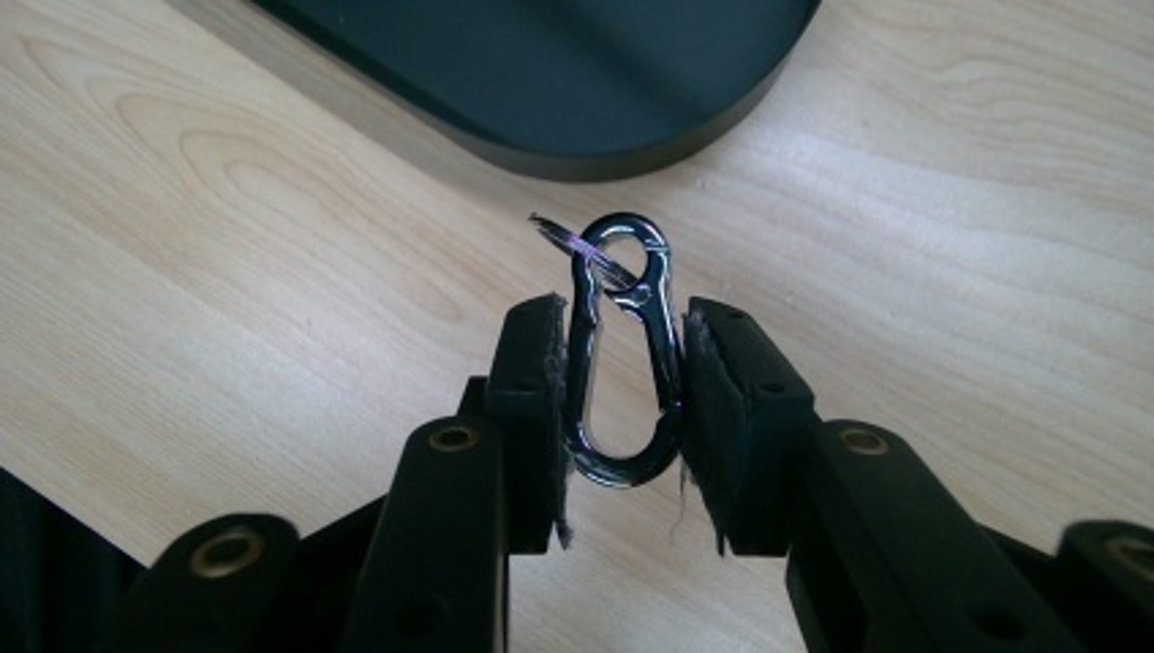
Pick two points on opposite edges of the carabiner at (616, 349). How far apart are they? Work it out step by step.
Actual span ~ 1.8 cm
Edges: (570, 349), (679, 349)
Apparent span = 679 - 570 = 109 px
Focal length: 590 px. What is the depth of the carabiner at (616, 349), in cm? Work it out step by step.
Distance = focal length * actual span / apparent span = 590 * 1.8 / 109 = 9.7 cm
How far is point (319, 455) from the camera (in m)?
0.21
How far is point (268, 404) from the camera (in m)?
0.21
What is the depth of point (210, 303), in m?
0.21
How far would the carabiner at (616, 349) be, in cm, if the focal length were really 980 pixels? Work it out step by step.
Distance = focal length * actual span / apparent span = 980 * 1.8 / 109 = 16.2 cm
